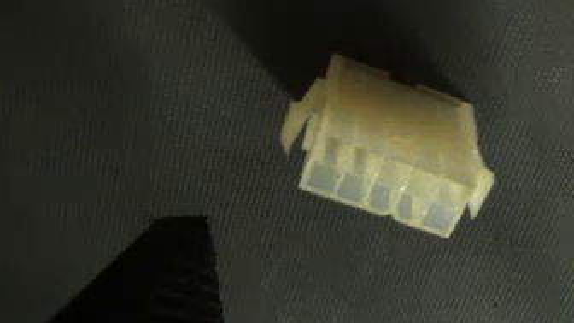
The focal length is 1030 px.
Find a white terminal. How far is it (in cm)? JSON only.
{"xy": [385, 151], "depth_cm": 14.8}
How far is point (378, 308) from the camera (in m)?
0.184
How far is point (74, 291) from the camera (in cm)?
18.2
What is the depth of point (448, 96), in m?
0.164
